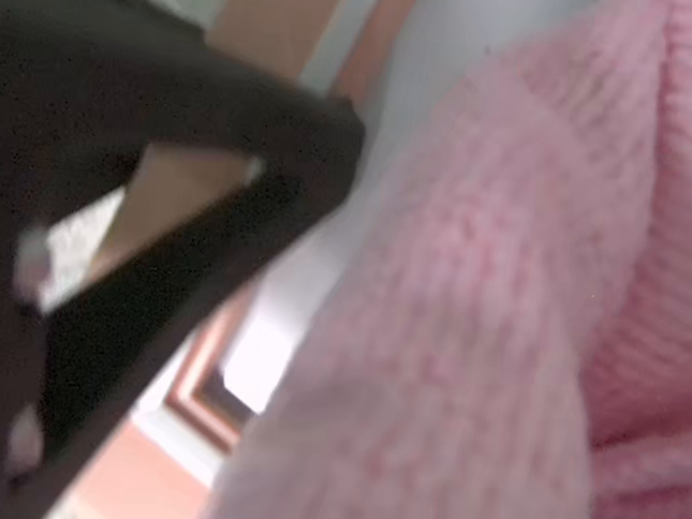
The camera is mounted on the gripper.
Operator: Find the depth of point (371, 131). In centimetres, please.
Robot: 12.4 cm from the camera.
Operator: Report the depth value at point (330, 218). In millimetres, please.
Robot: It's 127 mm away.
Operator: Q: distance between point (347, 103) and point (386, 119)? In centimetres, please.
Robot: Estimated: 0.8 cm.
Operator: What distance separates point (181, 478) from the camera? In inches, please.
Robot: Maybe 5.3 in.
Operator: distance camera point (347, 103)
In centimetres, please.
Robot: Approximately 11.9 cm.
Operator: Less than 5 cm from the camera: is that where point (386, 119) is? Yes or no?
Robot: No
